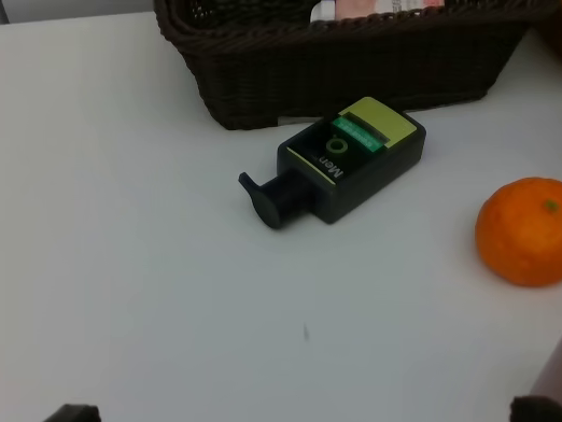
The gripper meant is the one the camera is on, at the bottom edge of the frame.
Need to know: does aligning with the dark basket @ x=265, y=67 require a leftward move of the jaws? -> Yep.
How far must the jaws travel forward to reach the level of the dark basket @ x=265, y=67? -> 39.1 centimeters.
